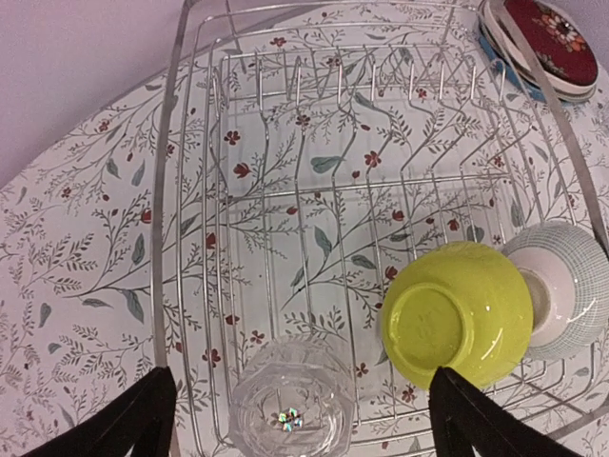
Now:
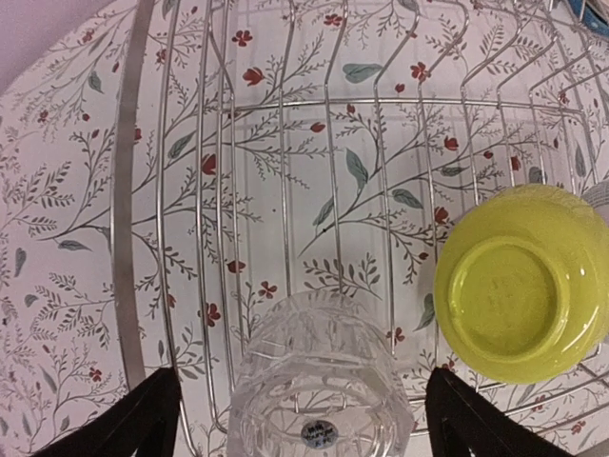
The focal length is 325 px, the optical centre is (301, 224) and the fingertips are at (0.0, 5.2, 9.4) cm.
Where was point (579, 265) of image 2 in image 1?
[484, 301]
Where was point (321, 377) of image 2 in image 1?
[290, 377]
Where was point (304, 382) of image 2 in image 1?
[280, 382]
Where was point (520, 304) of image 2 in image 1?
[439, 331]
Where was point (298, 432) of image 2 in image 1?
[277, 419]
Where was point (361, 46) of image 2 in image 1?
[325, 141]
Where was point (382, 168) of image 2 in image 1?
[342, 240]
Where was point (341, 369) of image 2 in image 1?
[302, 371]
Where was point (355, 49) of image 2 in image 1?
[320, 145]
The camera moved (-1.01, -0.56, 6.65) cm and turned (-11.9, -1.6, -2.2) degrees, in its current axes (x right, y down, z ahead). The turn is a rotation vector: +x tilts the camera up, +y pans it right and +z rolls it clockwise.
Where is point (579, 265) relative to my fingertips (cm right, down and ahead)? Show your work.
Match in image 1: (484, 301)
Lens distortion: too large to triangulate
Depth ≈ 10.1 cm
Right of the camera ≈ 11.7 cm
Down from the camera ≈ 1.7 cm
From the fingertips = (right, down, depth) − fingertips = (11.7, 1.7, 10.1) − (0.0, 5.2, 9.4) = (11.7, -3.5, 0.7) cm
Between the fingers? no
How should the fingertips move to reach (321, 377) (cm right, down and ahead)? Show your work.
Match in image 1: (290, 377)
Lens distortion: noticeable, but triangulation still works here
Without the rotation = (290, 377) rotated by (11.9, 1.6, 2.2) degrees = (295, 301)
Parallax in y = 301 − 377 = -76 px
Pixels from centre = 301 − 224 = 77 px
Depth = (focal length × move down − pixels from centre × move ahead) / parallax = (325 × (-0.56) − 77 × 6.65) / (-76) = (-182 − 512.05) / (-76) = -694.05 / (-76) = 9.1 cm
Right of the camera ≈ 0.6 cm
Down from the camera ≈ 4.7 cm
From the fingertips = (right, down, depth) − fingertips = (0.6, 4.7, 9.1) − (0.0, 5.2, 9.4) = (0.6, -0.5, -0.3) cm
Between the fingers? yes
